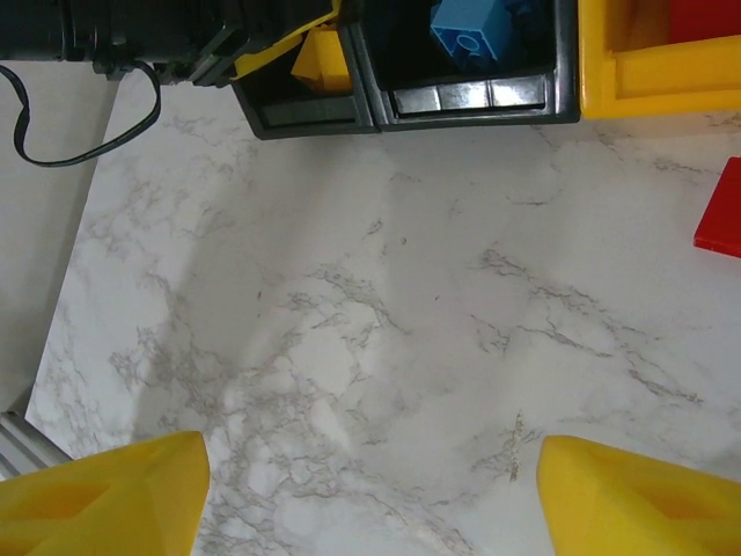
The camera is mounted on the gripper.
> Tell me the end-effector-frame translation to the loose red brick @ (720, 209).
Travel 5.8 inches right, 0.8 inches up and 4.7 inches forward.
